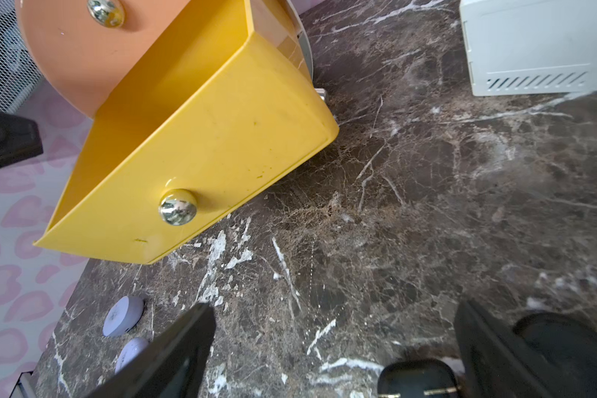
Q: The yellow drawer at pixel (215, 117) left or right of gripper?
A: Left.
Q: Toward the white case at pixel (594, 28), does the yellow drawer at pixel (215, 117) need to move up or down in the image?
A: Up.
Q: Does the white case at pixel (594, 28) appear to the left or to the right of the yellow drawer at pixel (215, 117) in the frame?
A: Right.
Q: i'm wondering: would 4 centimetres forward take the fingertips past the white case at pixel (594, 28)? True or false?
A: False.
